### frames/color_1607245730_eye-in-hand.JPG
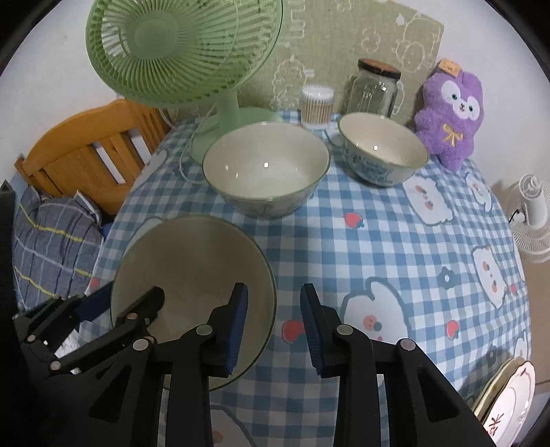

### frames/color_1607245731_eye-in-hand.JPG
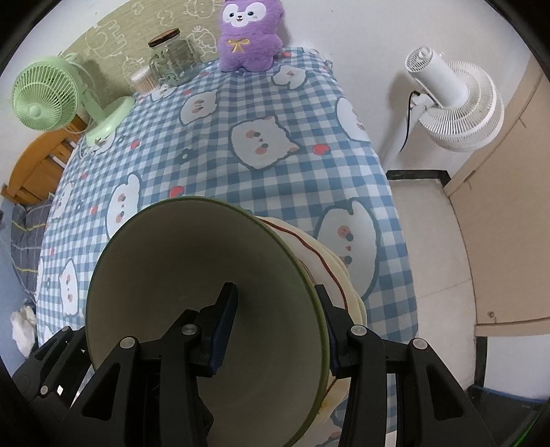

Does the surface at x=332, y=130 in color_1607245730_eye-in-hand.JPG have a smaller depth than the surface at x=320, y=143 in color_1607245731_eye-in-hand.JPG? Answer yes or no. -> no
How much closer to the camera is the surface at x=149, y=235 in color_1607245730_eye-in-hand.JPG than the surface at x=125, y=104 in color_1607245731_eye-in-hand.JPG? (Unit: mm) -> 210 mm
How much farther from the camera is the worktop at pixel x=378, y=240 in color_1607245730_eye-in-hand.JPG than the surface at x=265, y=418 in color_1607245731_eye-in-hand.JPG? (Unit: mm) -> 149 mm
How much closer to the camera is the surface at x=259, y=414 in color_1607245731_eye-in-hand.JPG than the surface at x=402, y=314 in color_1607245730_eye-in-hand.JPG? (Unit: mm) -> 99 mm
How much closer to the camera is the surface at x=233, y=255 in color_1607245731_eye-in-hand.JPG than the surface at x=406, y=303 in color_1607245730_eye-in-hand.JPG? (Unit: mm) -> 74 mm
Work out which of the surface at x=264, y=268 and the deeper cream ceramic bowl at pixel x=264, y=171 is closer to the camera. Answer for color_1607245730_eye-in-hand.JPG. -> the surface at x=264, y=268
